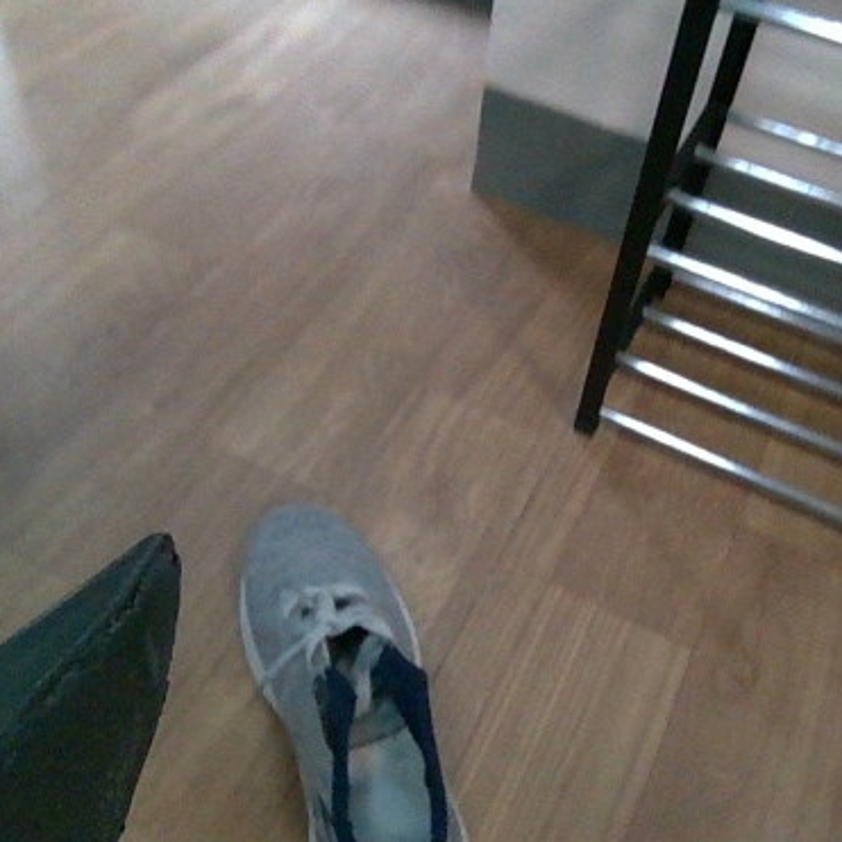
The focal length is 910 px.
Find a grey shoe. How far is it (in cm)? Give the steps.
Location: (332, 650)
Endpoints: (287, 725), (428, 690)
Span in the image = sqrt((428 - 287)^2 + (725 - 690)^2) = 145 px
Actual span: about 7.7 cm
Distance from the camera = focal length * actual span / span in the image = 910 * 7.7 / 145 = 48.3 cm
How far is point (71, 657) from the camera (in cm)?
7.7
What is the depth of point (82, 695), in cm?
7.8
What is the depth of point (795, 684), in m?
0.569
